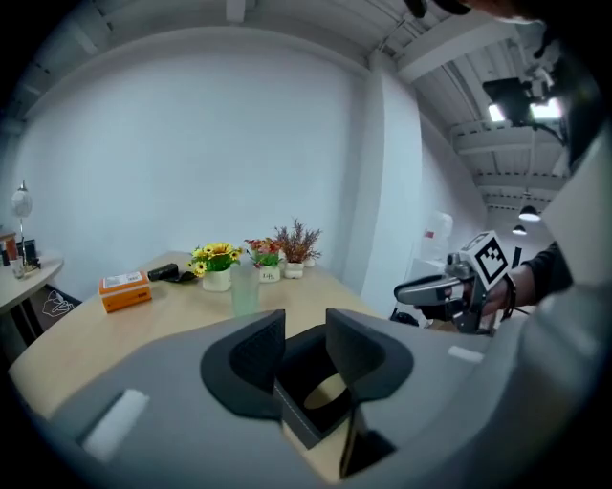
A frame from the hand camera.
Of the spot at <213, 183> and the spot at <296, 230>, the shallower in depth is the spot at <296, 230>.
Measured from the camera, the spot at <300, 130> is 87.1 cm away.
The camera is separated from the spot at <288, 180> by 92.3 cm.
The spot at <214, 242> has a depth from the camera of 84.4 cm.
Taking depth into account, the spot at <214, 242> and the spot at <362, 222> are 104.9 cm apart.
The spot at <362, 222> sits 103.9 cm from the camera.
